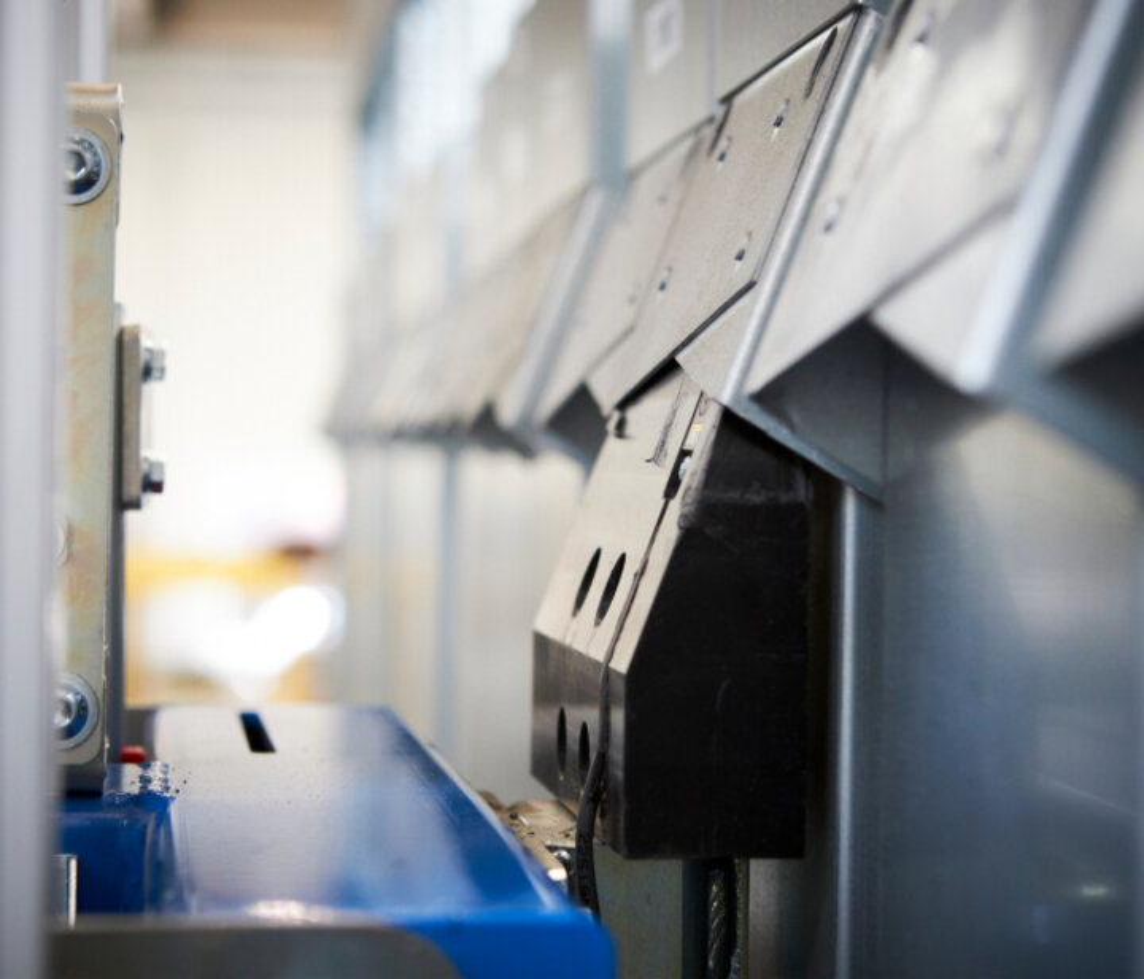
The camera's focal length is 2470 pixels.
**Question:** Can you measure the blue machine housing located at (323, 838) to the hex bolt located at (73, 711)?
**Answer:** 0.11 meters

